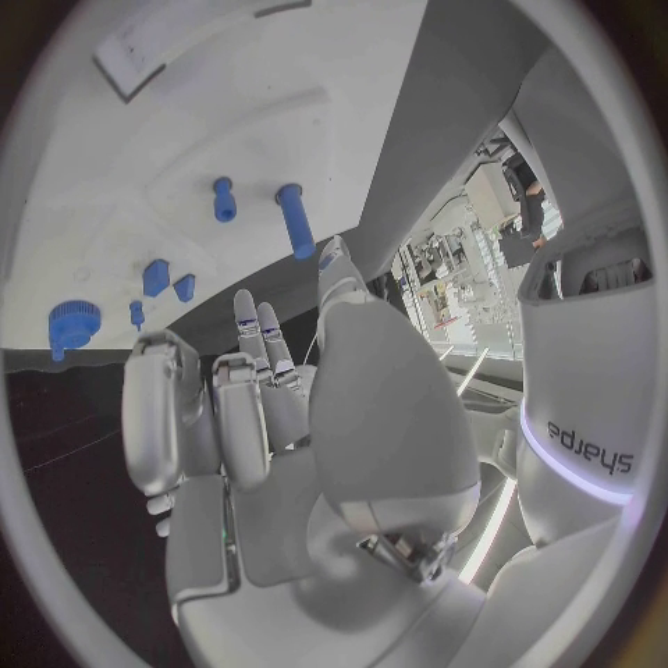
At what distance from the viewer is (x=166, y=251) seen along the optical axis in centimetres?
11.0

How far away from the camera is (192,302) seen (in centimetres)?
21.6

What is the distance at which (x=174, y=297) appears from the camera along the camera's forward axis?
0.177 metres

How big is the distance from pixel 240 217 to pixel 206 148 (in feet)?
0.200

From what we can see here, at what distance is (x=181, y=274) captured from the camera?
145mm

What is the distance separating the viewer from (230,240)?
0.147 m

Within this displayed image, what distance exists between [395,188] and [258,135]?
0.174m

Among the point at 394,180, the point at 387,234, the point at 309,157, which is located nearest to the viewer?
the point at 309,157

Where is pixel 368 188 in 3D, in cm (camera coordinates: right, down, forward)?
(4.2, -12.3, 17.5)

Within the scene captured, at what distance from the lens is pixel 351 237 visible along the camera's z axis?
0.272 metres

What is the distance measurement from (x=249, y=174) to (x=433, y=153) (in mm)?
185

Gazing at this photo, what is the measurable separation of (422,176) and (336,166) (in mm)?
130

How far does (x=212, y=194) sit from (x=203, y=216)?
18mm

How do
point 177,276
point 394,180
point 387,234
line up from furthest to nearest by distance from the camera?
point 387,234 → point 394,180 → point 177,276

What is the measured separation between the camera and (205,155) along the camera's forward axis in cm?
7.1

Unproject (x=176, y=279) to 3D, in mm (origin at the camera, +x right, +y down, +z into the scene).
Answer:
(-147, -42, 143)

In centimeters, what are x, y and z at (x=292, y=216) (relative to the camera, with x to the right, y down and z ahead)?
(-2.5, -6.6, 12.1)

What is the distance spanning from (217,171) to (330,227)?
15.1cm

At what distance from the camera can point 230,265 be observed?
0.610 ft

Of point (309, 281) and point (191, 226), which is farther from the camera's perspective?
point (309, 281)

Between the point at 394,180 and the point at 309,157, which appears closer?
the point at 309,157

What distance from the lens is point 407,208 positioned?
25.0 centimetres

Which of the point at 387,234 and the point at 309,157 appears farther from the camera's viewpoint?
the point at 387,234
